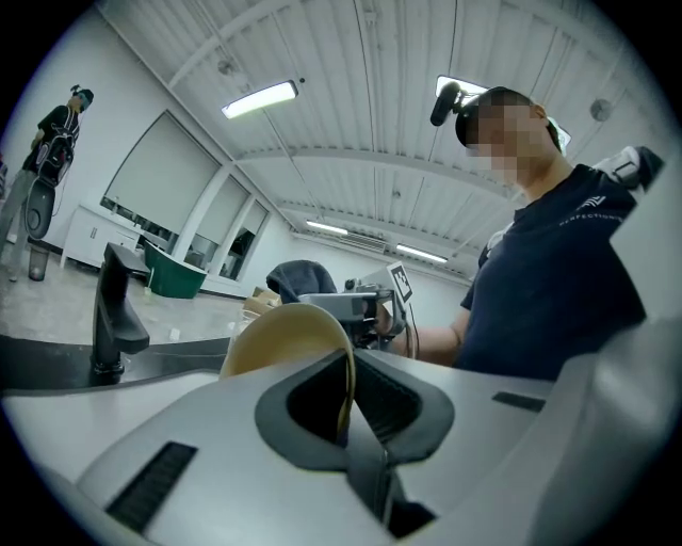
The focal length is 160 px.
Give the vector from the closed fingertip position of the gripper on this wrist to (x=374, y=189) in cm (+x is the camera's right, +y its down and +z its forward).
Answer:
(52.8, -146.2, 245.8)

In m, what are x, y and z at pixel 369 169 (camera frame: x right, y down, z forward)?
(0.387, -1.531, 2.162)

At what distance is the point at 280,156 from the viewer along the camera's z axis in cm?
222.1

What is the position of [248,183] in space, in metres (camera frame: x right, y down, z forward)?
(-2.225, -2.060, 3.211)

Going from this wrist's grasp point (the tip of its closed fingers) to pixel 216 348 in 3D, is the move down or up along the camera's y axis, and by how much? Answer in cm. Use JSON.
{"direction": "down", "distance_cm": 15.6}

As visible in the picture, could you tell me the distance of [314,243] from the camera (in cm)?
515.1

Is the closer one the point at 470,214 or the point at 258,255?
the point at 470,214

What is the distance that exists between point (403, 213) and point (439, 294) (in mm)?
2816

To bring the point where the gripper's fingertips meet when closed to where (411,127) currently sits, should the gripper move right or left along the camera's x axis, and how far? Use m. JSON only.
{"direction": "right", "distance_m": 0.735}

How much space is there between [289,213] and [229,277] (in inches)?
95.42

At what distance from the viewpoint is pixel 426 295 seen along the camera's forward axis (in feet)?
14.315

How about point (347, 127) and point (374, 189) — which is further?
point (374, 189)

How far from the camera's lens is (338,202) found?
3.340m

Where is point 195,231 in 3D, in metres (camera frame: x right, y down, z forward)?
(-2.853, -0.760, 2.424)

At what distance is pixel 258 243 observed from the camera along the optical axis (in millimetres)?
4068

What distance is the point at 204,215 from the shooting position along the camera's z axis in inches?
97.74

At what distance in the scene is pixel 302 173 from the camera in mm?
2735

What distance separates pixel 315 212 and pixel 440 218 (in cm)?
277.2

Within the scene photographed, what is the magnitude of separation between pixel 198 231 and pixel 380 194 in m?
3.627

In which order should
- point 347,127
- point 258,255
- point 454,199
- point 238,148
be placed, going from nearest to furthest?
point 347,127 < point 454,199 < point 238,148 < point 258,255

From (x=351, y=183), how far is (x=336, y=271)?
2720 millimetres

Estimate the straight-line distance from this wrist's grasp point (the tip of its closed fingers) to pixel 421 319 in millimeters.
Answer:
4888

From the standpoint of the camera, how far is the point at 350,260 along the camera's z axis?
4817 mm

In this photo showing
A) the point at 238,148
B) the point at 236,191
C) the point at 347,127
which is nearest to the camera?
the point at 347,127

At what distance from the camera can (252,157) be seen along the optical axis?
2.393m

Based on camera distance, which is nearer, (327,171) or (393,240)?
(327,171)

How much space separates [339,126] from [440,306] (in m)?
4.816
